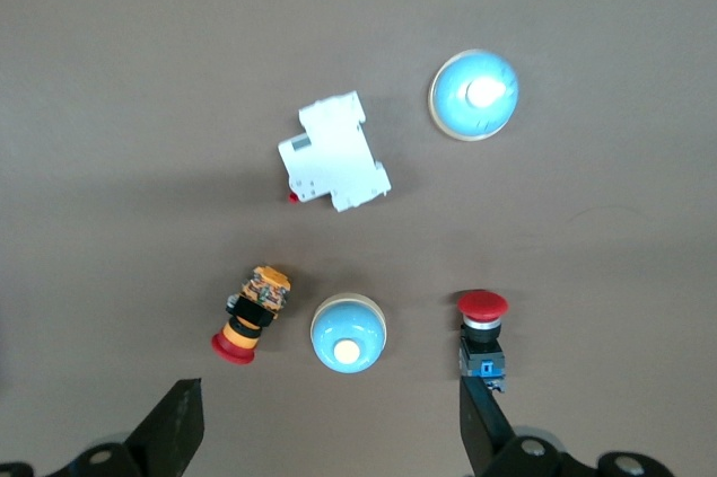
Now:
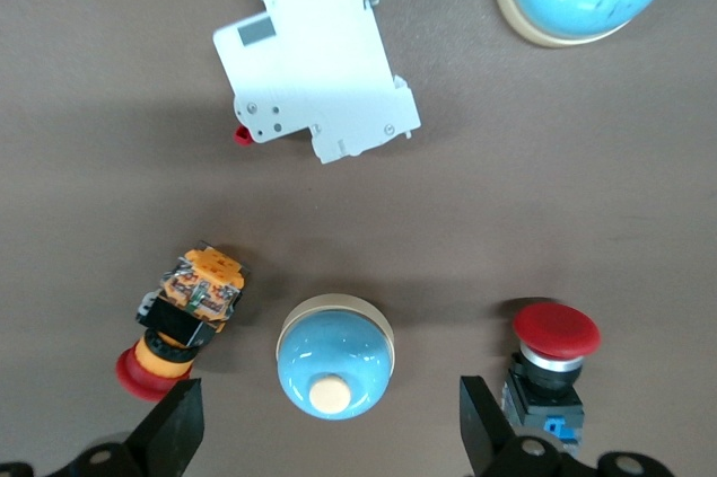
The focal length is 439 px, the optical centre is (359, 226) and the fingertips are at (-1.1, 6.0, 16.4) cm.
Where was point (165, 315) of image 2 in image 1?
[244, 306]
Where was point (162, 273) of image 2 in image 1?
[240, 281]
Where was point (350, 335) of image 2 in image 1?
[358, 316]
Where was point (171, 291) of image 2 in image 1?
[248, 291]
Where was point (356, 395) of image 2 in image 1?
[363, 352]
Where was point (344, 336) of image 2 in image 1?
[354, 317]
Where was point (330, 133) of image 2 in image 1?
[342, 194]
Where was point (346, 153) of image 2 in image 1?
[351, 205]
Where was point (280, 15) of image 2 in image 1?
[314, 134]
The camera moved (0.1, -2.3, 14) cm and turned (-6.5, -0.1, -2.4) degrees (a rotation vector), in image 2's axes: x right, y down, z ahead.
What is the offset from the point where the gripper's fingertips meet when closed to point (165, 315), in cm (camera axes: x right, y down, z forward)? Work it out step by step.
Same point in image 1: (244, 306)
Lens distortion: small
Without the rotation = (244, 306) rotated by (6.5, 0.1, 2.4) degrees = (244, 251)
Parallax in x = 244 - 165 = 79 px
Pixels from centre = 244 - 359 = -115 px
Depth = (focal length * move right - pixels from centre * move ahead) / parallax = (439 * 0.1 - (-115) * 14) / 79 = (43.9 - (-1610)) / 79 = 1653.9 / 79 = 20.9 cm
Right of the camera = (x - centre x) * depth / focal length = (165 - 359) * 20.9 / 439 = -9.2 cm
Down from the camera = (y - centre y) * depth / focal length = (315 - 226) * 20.9 / 439 = 4.2 cm
From the fingertips = (right, down, depth) - fingertips = (-9.2, 4.2, 20.9) - (-1.1, 6.0, 16.4) = (-8.1, -1.8, 4.5) cm
Would closing now pinch that exact spot? no
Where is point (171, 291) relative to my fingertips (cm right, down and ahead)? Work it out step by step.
Same point in image 1: (248, 291)
Lens distortion: small
Without the rotation = (248, 291) rotated by (6.5, 0.1, 2.4) degrees = (248, 236)
Parallax in x = 248 - 171 = 77 px
Pixels from centre = 248 - 359 = -111 px
Depth = (focal length * move right - pixels from centre * move ahead) / parallax = (439 * 0.1 - (-111) * 14) / 77 = (43.9 - (-1554)) / 77 = 1597.9 / 77 = 20.8 cm
Right of the camera = (x - centre x) * depth / focal length = (171 - 359) * 20.8 / 439 = -8.9 cm
Down from the camera = (y - centre y) * depth / focal length = (291 - 226) * 20.8 / 439 = 3.1 cm
From the fingertips = (right, down, depth) - fingertips = (-8.9, 3.1, 20.8) - (-1.1, 6.0, 16.4) = (-7.8, -2.9, 4.4) cm
Would closing now pinch that exact spot? no
